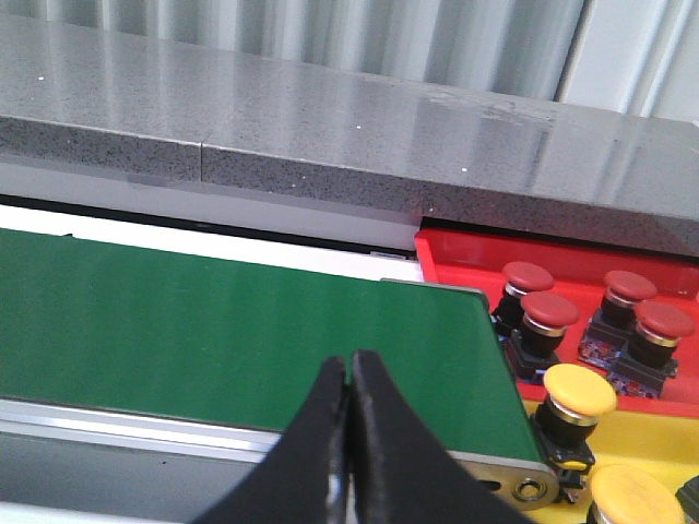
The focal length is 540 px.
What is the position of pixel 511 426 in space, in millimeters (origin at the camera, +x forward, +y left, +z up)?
(270, -82, -88)

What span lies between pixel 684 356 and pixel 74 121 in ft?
1.95

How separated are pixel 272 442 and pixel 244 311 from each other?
9.7 cm

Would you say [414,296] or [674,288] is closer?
[414,296]

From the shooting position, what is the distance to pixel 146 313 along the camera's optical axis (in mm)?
308

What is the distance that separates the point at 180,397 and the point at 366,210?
322 millimetres

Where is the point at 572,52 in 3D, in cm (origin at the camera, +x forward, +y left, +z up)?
(105.0, -43.8, 38.0)

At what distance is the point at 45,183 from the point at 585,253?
550mm

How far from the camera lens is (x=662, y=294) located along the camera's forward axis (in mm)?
572

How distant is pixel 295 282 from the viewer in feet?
1.18

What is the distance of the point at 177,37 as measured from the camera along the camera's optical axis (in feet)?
3.33

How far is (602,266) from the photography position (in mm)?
559

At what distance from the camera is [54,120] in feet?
1.66

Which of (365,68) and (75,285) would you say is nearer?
(75,285)

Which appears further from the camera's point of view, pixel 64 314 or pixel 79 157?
pixel 79 157

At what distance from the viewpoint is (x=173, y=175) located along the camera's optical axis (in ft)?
1.70

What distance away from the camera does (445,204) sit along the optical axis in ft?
1.73

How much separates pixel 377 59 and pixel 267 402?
3.086 feet

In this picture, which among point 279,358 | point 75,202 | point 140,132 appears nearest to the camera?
point 279,358

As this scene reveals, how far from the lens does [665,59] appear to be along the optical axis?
1.02 meters

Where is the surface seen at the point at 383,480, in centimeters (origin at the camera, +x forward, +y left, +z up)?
(6.9, -0.5, -3.0)

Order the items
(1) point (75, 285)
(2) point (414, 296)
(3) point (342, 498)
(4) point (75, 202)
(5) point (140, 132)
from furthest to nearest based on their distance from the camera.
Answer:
(4) point (75, 202) → (5) point (140, 132) → (2) point (414, 296) → (1) point (75, 285) → (3) point (342, 498)

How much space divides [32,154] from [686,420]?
0.58 m
